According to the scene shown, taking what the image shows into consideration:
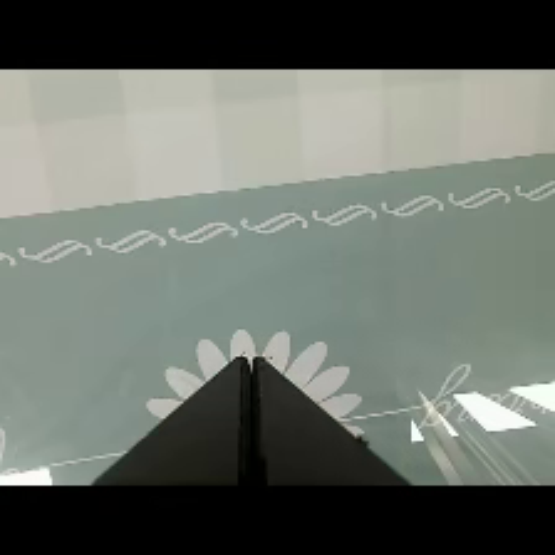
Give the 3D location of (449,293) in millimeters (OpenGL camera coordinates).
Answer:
(103, -3, -320)

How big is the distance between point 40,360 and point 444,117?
0.23m

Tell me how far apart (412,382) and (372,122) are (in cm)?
14.4

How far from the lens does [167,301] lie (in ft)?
0.98

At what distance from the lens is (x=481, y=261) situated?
1.038ft

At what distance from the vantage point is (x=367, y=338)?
0.32m

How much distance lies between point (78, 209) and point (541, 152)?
0.23 metres

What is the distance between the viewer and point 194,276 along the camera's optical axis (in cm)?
29.7

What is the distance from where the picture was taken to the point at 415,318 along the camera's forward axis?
0.32 meters

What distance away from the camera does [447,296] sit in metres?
0.32

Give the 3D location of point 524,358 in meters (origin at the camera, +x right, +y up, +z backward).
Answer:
(0.151, -0.040, -0.338)

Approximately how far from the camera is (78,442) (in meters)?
0.31

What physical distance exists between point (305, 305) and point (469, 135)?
118 millimetres

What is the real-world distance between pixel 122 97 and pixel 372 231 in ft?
0.45

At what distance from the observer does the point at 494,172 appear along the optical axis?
302 mm

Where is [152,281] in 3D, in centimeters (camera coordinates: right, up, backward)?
(-5.3, 0.3, -29.5)

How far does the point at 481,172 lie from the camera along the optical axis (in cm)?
30.1
